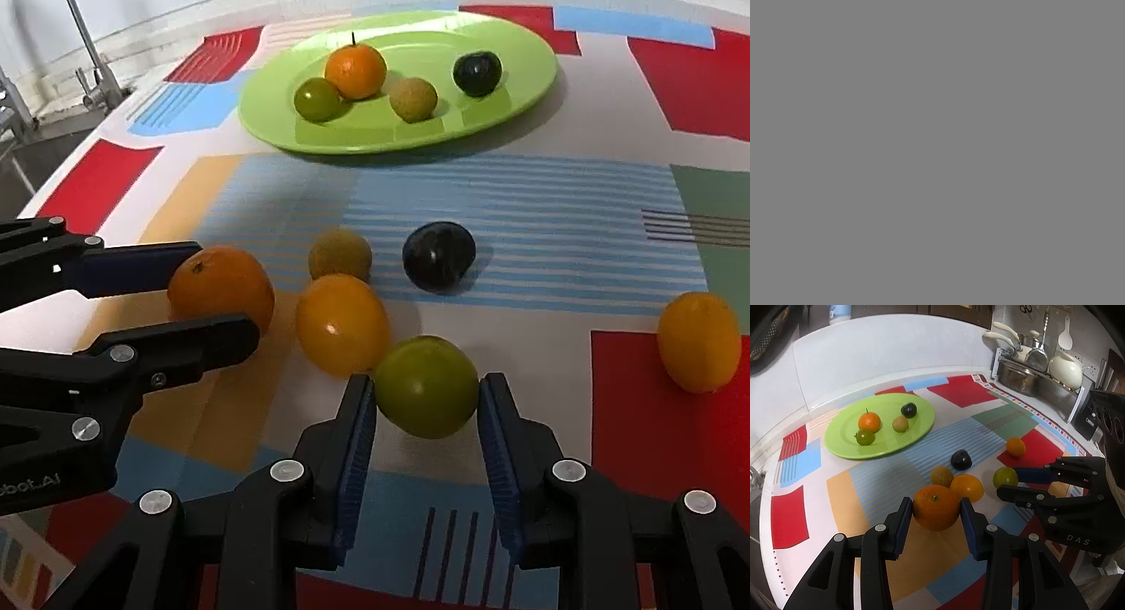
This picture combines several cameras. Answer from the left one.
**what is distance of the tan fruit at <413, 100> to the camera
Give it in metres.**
0.227 m

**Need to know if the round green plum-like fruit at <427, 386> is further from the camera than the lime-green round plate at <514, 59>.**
no

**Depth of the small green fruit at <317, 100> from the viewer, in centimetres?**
24.8 cm

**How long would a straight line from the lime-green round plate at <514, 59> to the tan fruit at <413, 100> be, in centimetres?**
9.5 cm

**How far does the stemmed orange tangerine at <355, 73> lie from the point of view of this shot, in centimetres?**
25.0 cm

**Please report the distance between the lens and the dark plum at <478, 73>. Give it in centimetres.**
23.3 cm

